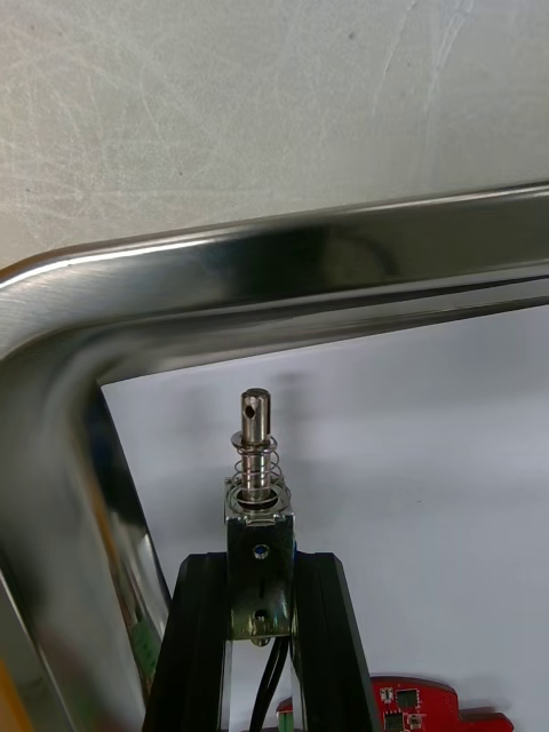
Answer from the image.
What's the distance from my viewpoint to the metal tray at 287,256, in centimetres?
6.6
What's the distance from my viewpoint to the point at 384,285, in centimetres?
6.8
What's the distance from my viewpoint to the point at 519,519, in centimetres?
11.7
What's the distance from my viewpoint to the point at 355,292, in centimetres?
6.9
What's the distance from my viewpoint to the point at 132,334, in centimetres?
8.5
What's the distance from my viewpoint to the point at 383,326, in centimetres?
10.0
